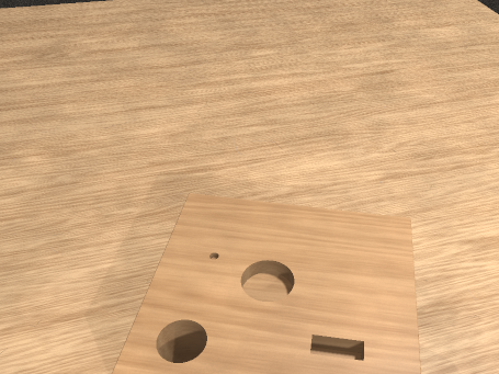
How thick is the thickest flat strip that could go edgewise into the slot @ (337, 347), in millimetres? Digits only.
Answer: 12
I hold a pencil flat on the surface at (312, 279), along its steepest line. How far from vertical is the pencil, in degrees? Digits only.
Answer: 90
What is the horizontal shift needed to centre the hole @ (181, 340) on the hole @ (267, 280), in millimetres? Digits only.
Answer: 62
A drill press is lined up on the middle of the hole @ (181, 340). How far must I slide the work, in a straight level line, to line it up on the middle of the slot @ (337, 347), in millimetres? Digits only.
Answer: 84
